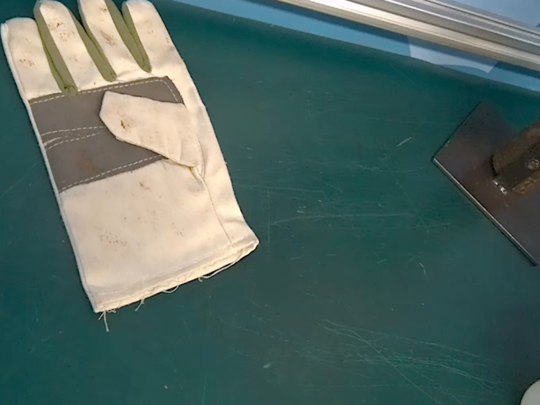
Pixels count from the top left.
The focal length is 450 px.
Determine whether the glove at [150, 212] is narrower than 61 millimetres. no
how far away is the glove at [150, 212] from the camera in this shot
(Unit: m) about 0.321 metres
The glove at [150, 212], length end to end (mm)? about 225 millimetres
